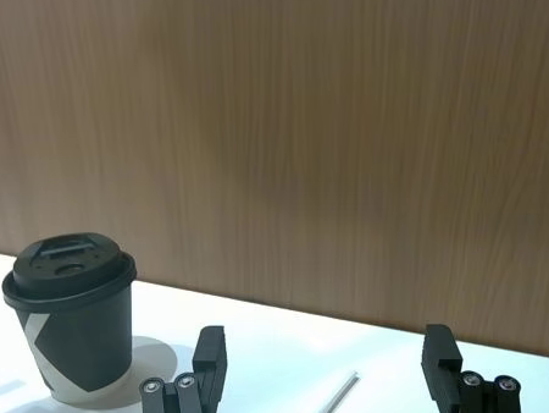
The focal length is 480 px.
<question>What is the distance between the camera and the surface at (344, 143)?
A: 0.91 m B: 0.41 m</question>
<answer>B</answer>
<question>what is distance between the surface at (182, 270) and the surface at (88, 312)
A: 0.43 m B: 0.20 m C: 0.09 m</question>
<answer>B</answer>
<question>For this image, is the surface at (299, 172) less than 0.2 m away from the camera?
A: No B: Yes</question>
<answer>A</answer>
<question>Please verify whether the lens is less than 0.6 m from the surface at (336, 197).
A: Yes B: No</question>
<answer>A</answer>
